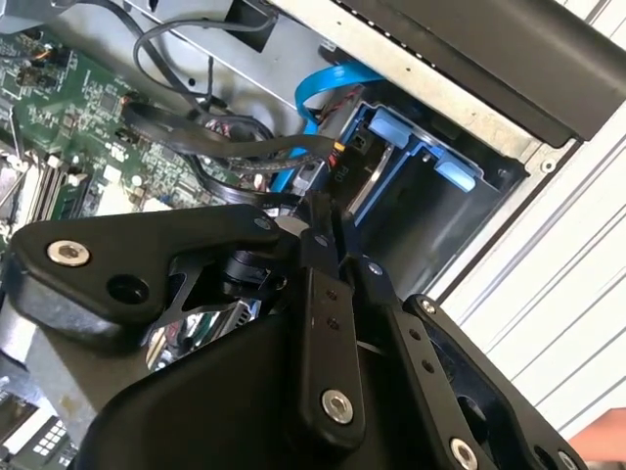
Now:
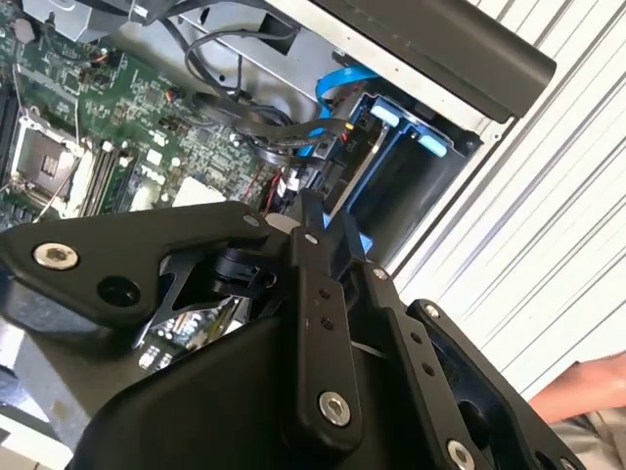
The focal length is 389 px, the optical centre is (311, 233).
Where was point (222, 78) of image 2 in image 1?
[192, 83]
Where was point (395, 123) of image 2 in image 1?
[403, 143]
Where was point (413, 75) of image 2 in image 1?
[432, 78]
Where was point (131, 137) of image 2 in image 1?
[84, 151]
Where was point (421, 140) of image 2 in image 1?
[439, 168]
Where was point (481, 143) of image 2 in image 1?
[526, 174]
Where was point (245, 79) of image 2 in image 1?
[219, 84]
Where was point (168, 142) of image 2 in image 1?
[128, 157]
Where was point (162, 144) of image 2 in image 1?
[121, 159]
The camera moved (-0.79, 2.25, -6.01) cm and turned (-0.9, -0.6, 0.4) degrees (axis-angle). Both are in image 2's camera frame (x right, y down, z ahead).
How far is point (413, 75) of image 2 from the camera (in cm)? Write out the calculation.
In image 1: (432, 78)
Lens distortion: small
With the camera's turn undone = (432, 78) rotated by (0.9, 0.6, -0.4) degrees = (436, 69)
Disparity in x = 436 - 413 = 23 px
Pixels from centre = 436 - 311 = 125 px
Depth = (focal length × move right - pixels from centre × move ahead) / disparity = (389 × (-0.79) - 125 × (-6.01)) / 23 = (-307.31 - (-751.25)) / 23 = 443.94 / 23 = 19.3 cm
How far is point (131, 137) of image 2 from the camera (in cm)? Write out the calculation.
In image 1: (84, 151)
Lens distortion: small
With the camera's turn undone = (84, 151) rotated by (0.9, 0.6, -0.4) degrees = (88, 147)
Disparity in x = 88 - 131 = -43 px
Pixels from centre = 88 - 311 = -223 px
Depth = (focal length × move right - pixels from centre × move ahead) / disparity = (389 × (-0.79) - (-223) × (-6.01)) / (-43) = (-307.31 - 1340.23) / (-43) = -1647.54 / (-43) = 38.3 cm
